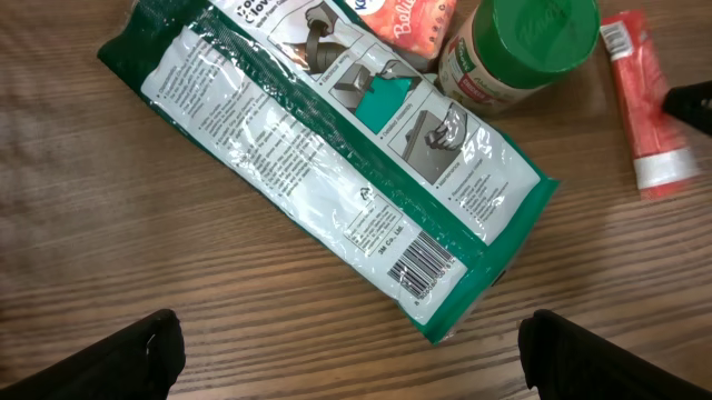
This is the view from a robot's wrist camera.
Estimate the camera's range to the surface at (119,116).
(A) 24.3 cm
(B) 6.9 cm
(C) 13.0 cm
(D) 3.7 cm
Answer:
A
The surface at (303,209) — depth?
(A) 22.4 cm
(B) 2.2 cm
(C) 10.3 cm
(D) 4.7 cm
Answer:
A
At what distance from the camera does the surface at (551,47) appear?
(A) 19.8 cm
(B) 39.8 cm
Answer:
A
What's the depth to the surface at (81,232)?
(A) 23.5 cm
(B) 48.3 cm
(C) 5.6 cm
(D) 11.5 cm
Answer:
A
For this image, is the surface at (344,173) less than 53 cm away from the camera?
(A) No
(B) Yes
Answer:
B
what is distance of the surface at (693,65) to the camera
(A) 62.2 cm
(B) 31.0 cm
Answer:
B
how far the surface at (119,116) from the surface at (303,209)
(A) 4.8 cm
(B) 14.4 cm
(C) 8.3 cm
(D) 24.8 cm
Answer:
B
